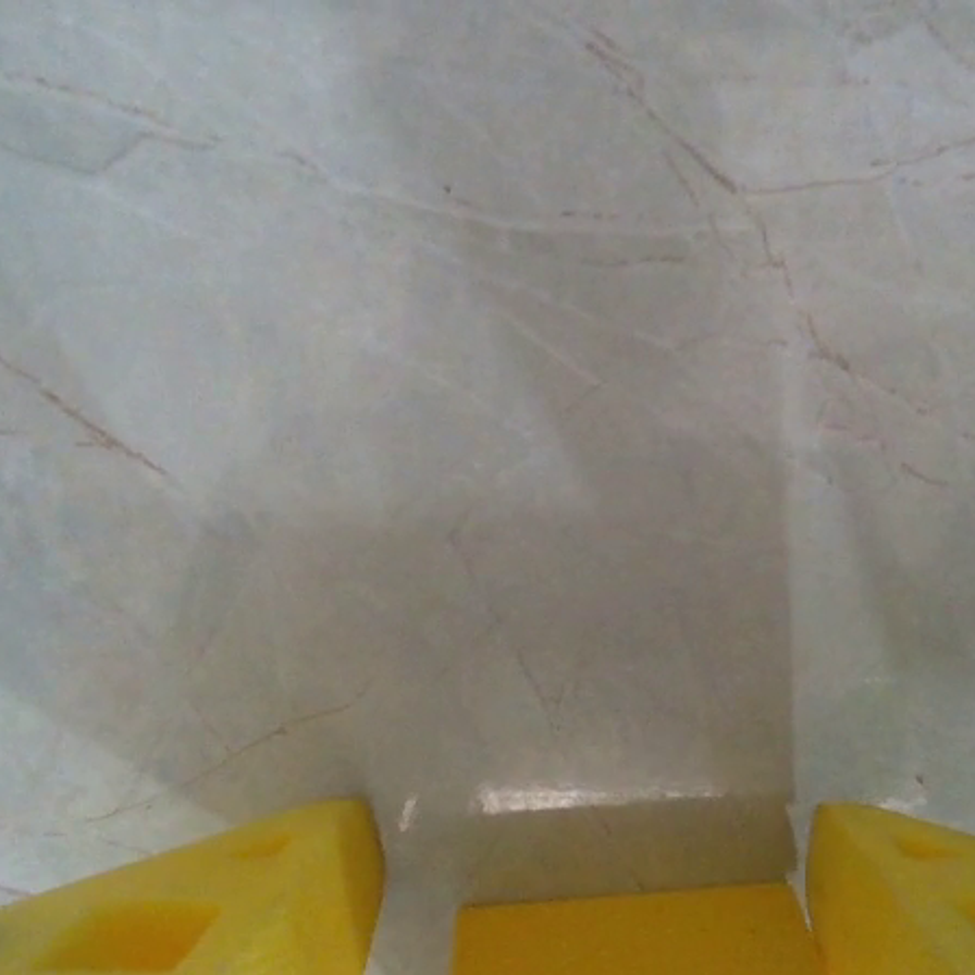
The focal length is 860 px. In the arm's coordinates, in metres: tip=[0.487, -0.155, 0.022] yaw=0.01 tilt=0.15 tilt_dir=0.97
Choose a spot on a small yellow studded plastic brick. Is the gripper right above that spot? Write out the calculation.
Small yellow studded plastic brick: pixel (627, 960)
Where the gripper would land: (590, 844)
Error right in the picture ≈ 0.003 m
Error up in the picture ≈ -0.008 m
Picture right, in the arm's axes = (cos(yaw), sin(yaw)) = (cos(0.01), sin(0.01)) = (1.000, 0.010)
Picture up, in the arm's axes = (-sin(yaw), cos(yaw)) = (-0.010, 1.000)
Move = error right · picture right + error up · picture up = 0.003 · (1.000, 0.010) + (-0.008) · (-0.010, 1.000) = (0.003, -0.008) m
Target = tip + move = (0.487, -0.155) + (0.003, -0.008) = (0.490, -0.163) m
Distance to move = √(0.003² + (-0.008)²) = 0.009 m
Lined up (within 0.02 m)? 0.009 < 0.02, so yes
